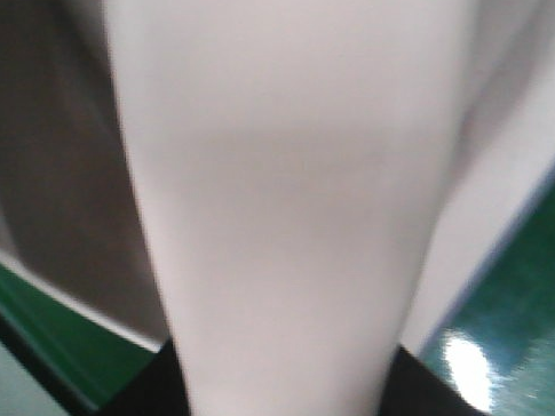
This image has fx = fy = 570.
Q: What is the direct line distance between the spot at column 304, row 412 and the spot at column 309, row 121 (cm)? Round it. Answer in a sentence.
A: The spot at column 304, row 412 and the spot at column 309, row 121 are 4 cm apart.
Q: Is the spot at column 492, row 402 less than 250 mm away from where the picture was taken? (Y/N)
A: Y.
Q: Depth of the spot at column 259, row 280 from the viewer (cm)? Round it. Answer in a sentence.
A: The spot at column 259, row 280 appears at a camera distance of 8 cm.
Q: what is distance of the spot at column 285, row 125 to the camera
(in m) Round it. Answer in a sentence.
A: The spot at column 285, row 125 appears at a camera distance of 0.07 m.
